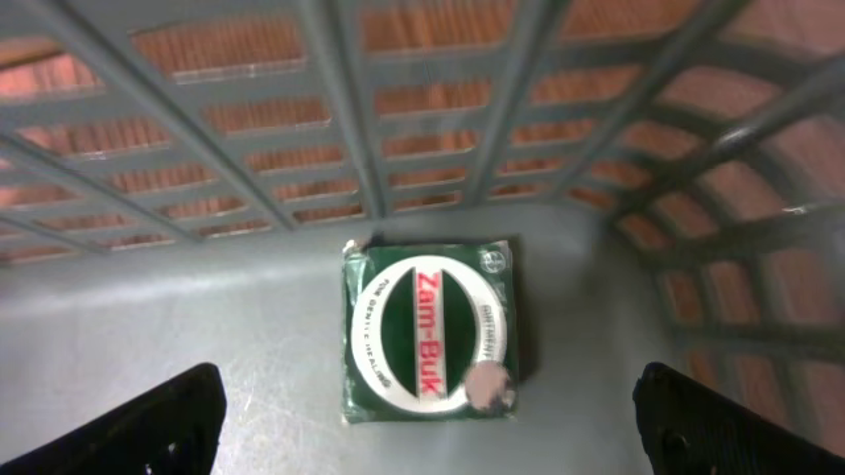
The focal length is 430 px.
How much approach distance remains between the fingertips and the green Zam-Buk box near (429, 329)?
0.05 m
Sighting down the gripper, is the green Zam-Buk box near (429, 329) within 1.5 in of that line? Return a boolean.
True
